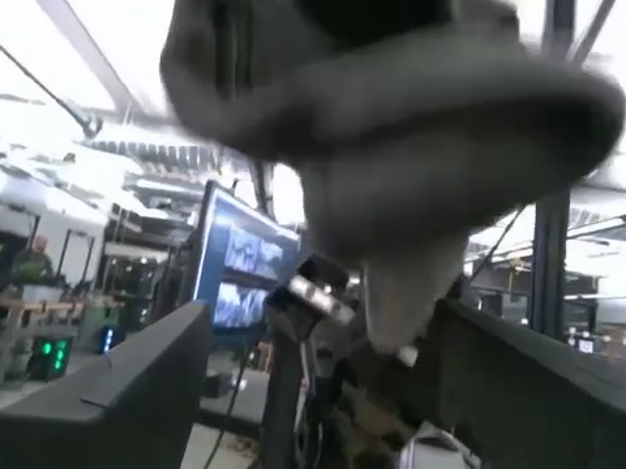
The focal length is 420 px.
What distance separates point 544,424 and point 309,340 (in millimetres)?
212

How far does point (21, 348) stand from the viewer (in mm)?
4085

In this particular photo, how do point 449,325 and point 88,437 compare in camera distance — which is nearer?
point 88,437

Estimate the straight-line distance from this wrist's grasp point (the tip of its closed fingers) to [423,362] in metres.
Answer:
0.130

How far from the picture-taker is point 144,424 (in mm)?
66

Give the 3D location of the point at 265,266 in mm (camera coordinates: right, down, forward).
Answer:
(-165, 109, 1425)

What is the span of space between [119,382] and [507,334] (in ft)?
0.232

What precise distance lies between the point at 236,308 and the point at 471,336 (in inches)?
47.20

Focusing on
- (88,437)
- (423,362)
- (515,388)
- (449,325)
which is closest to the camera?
(88,437)

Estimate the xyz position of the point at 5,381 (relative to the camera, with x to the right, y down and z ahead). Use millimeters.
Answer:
(-3041, 1454, 3886)

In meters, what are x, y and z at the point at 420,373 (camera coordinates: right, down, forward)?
(0.055, 0.072, 0.222)

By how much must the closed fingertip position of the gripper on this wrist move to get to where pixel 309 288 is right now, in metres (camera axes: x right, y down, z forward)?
(-0.004, 0.017, 0.183)

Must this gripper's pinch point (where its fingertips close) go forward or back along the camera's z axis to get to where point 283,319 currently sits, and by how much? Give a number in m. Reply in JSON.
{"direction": "forward", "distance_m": 0.177}

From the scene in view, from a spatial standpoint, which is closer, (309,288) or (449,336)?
(449,336)

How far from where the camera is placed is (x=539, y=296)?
0.613 meters

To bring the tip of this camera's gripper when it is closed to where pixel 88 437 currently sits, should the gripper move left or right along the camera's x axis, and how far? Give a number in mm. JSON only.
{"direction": "left", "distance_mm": 30}

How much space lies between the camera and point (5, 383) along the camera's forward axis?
151.15 inches

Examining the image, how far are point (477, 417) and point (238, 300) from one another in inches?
46.73

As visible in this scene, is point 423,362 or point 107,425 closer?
point 107,425

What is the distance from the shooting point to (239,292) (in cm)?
124.3

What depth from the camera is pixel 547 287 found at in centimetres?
60.8

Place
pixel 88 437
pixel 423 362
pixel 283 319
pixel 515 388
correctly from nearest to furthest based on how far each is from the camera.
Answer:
1. pixel 88 437
2. pixel 515 388
3. pixel 423 362
4. pixel 283 319

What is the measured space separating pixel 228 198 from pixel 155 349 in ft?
3.492

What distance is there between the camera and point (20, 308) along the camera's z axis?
410.1cm

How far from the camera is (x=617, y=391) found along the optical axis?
0.205 ft

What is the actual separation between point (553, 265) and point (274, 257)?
1.025 m

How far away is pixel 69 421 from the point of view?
0.158 ft
